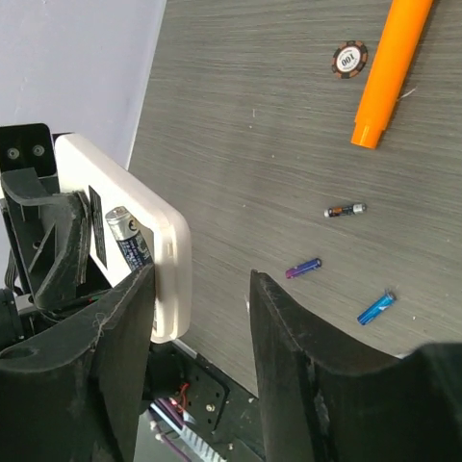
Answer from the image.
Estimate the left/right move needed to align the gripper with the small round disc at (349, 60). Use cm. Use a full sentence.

The side offset from the fingertips to the small round disc at (349, 60) works out to 15.3 cm right.

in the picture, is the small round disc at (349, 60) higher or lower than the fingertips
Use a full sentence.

In the picture, the small round disc at (349, 60) appears higher than the fingertips.

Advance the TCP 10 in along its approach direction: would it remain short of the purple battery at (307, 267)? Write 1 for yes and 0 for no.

0

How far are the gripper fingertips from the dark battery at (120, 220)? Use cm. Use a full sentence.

Measured at the fingertips, my distance to the dark battery at (120, 220) is 3.6 cm.

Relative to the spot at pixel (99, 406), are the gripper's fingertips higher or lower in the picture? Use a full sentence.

The gripper's fingertips are higher in the picture.

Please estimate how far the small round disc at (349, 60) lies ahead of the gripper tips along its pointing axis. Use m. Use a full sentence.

Projected onto the approach axis, the distance from the fingertips to the small round disc at (349, 60) comes to 0.344 m.

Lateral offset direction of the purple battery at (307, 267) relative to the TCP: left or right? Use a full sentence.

To line up with the purple battery at (307, 267), the gripper must shift right.

